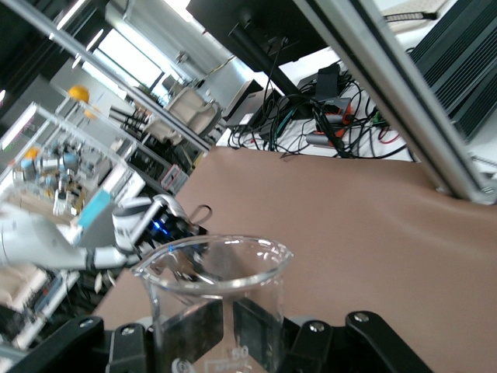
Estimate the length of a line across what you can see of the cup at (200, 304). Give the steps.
Real size ≈ 4.5 cm
Opposite edges: (151, 304), (283, 304)
Size in the image = 283 − 151 = 132 px
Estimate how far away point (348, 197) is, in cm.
59.0
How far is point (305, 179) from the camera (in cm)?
73.2
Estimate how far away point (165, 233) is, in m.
0.462
